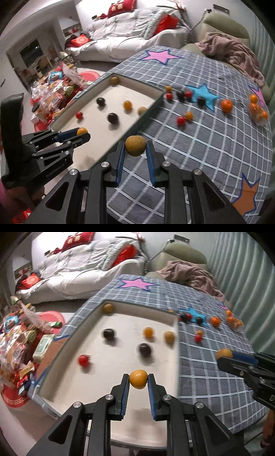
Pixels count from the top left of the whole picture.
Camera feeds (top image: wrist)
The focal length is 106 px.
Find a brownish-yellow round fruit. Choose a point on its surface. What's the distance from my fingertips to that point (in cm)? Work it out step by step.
Where the fingertips would meet: pixel (135, 147), depth ≈ 12.9 cm
Brownish-yellow round fruit: pixel (136, 145), depth ≈ 10.6 cm
Ahead = object depth − fingertip depth = 10.6 − 12.9 = -2.3 cm
Right of the fingertips ≈ 0.0 cm
Down from the fingertips ≈ -0.8 cm
Straight-line distance = √(ahead² + right² + down²) = √((-2.3)² + 0.0² + (-0.8)²) = 2.4 cm
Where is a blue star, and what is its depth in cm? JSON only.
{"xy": [204, 95], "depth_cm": 26.1}
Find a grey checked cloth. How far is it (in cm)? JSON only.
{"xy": [197, 155], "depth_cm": 18.0}
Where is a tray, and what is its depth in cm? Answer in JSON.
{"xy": [103, 146], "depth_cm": 22.3}
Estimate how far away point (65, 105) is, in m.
0.59
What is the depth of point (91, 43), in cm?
153.0
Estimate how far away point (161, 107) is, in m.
0.27
